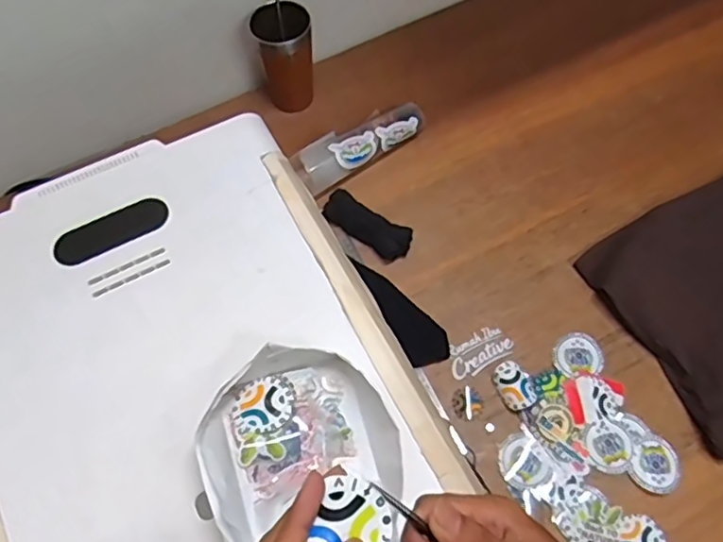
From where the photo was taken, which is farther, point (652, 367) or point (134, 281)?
point (652, 367)

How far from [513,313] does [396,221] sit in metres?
0.198

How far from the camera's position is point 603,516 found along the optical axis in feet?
2.218

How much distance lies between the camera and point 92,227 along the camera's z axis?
2.151 ft

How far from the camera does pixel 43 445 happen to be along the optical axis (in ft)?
1.804

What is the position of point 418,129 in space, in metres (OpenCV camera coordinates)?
(0.083, -0.208, 0.901)

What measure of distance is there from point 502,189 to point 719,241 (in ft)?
0.983

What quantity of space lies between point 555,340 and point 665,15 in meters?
0.634

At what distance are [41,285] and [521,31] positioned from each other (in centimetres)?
78.7

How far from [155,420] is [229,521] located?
0.134 meters

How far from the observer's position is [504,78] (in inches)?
37.35

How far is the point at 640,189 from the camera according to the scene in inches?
34.90

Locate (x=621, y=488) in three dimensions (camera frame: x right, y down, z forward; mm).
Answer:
(293, 245, 690)

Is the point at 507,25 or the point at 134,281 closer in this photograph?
the point at 134,281

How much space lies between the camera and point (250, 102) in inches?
38.15

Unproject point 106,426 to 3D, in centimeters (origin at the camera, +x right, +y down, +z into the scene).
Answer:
(-23.2, 14.1, 55.8)

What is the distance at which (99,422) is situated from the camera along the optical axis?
0.559 meters

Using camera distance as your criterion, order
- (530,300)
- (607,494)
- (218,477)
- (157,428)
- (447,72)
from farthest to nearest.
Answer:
(447,72) → (530,300) → (607,494) → (157,428) → (218,477)

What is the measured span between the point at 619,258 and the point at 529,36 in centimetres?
40.2

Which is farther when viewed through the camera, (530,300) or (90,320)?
(530,300)

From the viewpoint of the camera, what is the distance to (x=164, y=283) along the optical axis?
2.052ft

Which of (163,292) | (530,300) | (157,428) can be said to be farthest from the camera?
(530,300)

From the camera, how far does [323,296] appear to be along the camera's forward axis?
2.022 ft
